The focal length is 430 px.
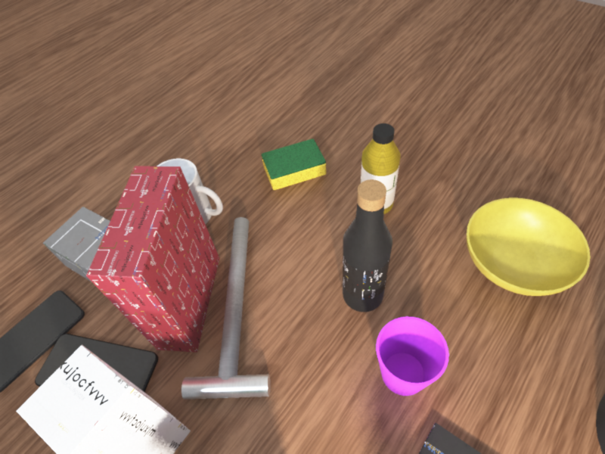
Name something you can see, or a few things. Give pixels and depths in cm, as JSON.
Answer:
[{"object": "bottle", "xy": [367, 250], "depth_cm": 49.3}, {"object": "bowl", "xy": [527, 247], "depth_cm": 65.2}, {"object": "sponge", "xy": [293, 163], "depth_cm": 75.3}, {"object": "box", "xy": [99, 412], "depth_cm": 37.0}]

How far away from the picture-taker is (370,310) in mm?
611

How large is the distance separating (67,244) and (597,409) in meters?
0.75

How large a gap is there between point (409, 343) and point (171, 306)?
0.993ft

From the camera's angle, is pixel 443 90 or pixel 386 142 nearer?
pixel 386 142

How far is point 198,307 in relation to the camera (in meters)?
0.59

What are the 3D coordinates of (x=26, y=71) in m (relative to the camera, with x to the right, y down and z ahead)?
(-0.690, -0.388, 1.062)

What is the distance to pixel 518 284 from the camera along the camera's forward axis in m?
0.61

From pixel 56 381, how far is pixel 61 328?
0.874 feet

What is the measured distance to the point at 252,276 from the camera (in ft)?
2.17

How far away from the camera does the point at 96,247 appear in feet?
2.08

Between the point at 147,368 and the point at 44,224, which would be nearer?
the point at 147,368

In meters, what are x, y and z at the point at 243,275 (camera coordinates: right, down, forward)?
(-0.089, 0.074, 0.642)

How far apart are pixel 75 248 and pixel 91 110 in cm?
44.5

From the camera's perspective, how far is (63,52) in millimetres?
1103

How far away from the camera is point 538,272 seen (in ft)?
2.05

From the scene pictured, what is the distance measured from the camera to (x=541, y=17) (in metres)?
1.03

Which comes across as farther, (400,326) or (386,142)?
(386,142)
